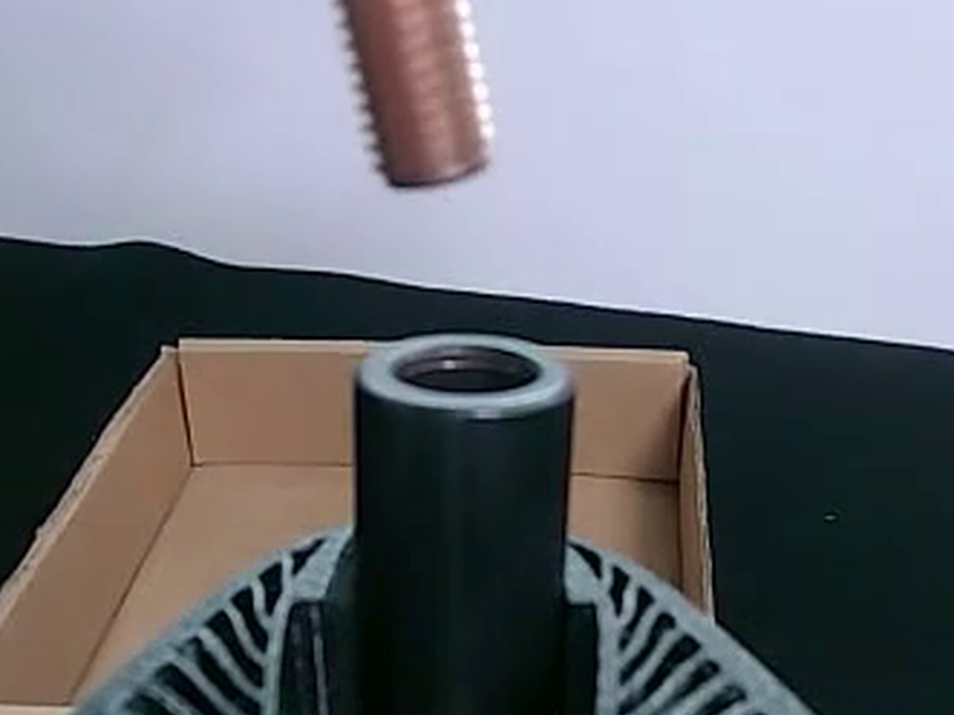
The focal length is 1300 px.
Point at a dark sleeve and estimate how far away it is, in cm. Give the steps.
Pixel: (459, 552)
Opposite edges: (355, 558), (562, 562)
Span in pixels = √((562 - 355)² + (562 - 558)²) = 207 px
True span ≈ 1.8 cm
Distance from the camera = focal length × true span / span in pixels = 1300 × 1.8 / 207 = 11.3 cm
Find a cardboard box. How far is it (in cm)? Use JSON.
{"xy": [263, 410], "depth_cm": 38.6}
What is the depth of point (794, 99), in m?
0.41
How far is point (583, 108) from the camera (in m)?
0.43
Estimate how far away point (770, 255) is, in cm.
44.1
